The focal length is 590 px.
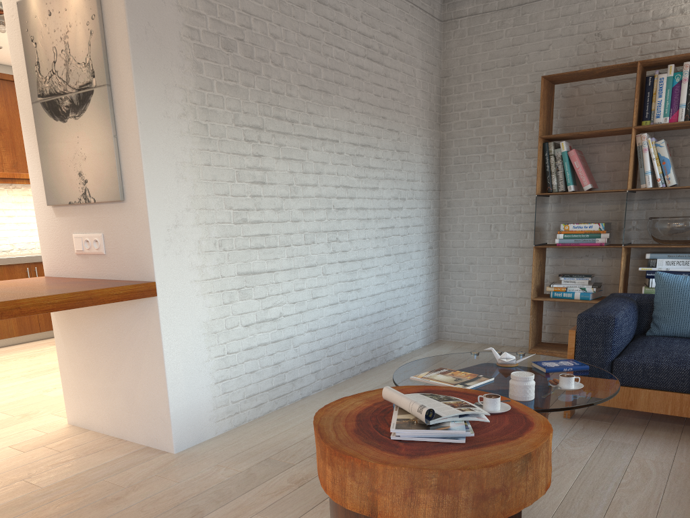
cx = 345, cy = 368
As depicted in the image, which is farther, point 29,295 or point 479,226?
point 479,226

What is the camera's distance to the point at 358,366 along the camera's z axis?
461cm

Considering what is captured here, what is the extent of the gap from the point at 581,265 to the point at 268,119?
291 cm

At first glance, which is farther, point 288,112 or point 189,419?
point 288,112

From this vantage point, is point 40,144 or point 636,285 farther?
point 636,285

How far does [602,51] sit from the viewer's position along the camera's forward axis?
177 inches

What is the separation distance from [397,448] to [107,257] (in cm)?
201

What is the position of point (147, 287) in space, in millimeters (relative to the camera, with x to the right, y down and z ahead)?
(-970, -397, 2881)

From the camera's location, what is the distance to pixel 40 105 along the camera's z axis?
121 inches

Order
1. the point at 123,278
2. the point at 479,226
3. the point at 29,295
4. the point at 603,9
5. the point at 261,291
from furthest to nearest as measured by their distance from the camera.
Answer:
the point at 479,226 → the point at 603,9 → the point at 261,291 → the point at 123,278 → the point at 29,295

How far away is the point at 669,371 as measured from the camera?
3.12 meters

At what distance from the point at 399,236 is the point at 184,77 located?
2.37 meters

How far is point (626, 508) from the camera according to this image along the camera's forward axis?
2.42 meters

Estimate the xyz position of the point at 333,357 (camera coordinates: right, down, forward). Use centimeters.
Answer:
(-8, -8, 431)

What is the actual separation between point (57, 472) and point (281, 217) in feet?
6.32

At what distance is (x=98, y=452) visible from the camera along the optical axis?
10.5ft

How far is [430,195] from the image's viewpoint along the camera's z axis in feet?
17.5

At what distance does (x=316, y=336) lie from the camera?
13.4 feet

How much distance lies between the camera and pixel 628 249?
453cm

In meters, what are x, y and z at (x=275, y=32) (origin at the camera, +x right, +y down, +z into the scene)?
(-0.40, -1.96, 3.43)

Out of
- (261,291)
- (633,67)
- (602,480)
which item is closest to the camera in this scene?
(602,480)

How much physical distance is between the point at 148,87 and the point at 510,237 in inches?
135

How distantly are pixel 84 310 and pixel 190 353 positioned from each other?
70 cm
